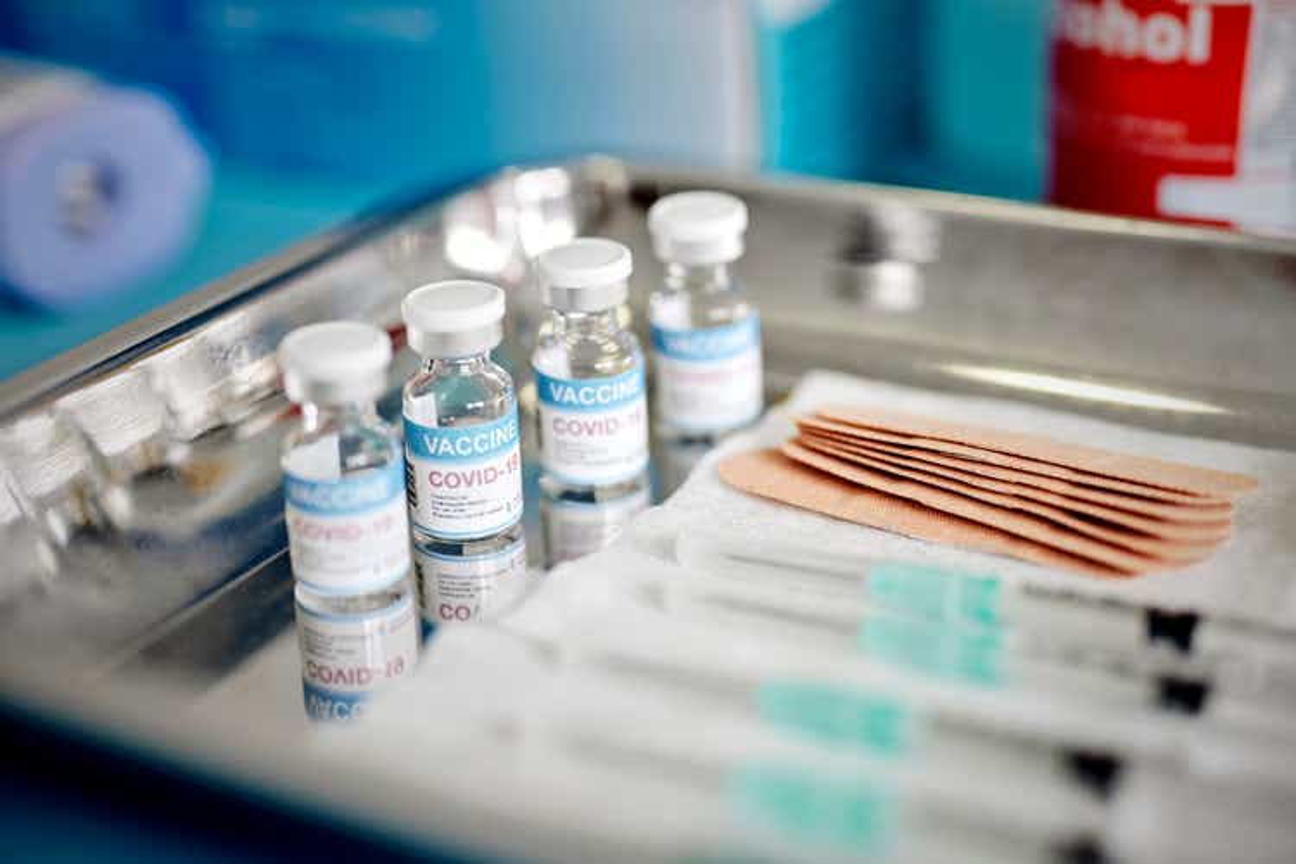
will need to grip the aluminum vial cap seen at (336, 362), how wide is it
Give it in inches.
0.6 inches
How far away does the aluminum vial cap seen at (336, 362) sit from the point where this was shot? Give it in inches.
12.7 inches
